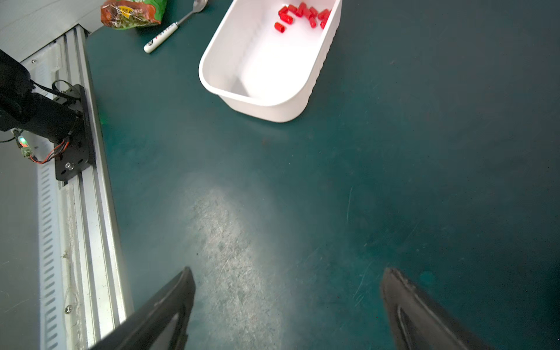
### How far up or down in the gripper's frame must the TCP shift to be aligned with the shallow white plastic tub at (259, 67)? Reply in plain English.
You'd move 8.6 centimeters up.

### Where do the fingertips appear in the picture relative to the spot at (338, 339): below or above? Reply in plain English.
In the picture, the fingertips are above the spot at (338, 339).

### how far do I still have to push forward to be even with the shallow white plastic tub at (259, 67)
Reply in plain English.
The shallow white plastic tub is 33.3 centimeters ahead.

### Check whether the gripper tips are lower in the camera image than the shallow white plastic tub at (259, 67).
Yes.

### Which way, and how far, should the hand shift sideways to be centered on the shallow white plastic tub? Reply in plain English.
Just about 4.7 centimeters left.

